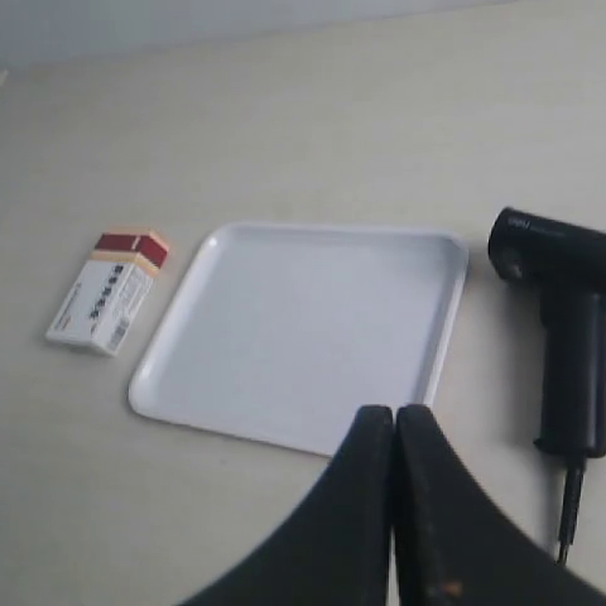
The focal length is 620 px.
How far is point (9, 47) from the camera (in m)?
0.901
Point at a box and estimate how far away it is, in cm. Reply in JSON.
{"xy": [106, 291], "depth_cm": 55.1}
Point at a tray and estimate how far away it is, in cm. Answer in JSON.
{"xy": [306, 328], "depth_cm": 50.1}
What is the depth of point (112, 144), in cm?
74.5
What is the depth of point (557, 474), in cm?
37.8
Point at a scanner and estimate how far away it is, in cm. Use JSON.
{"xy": [576, 328], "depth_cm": 38.2}
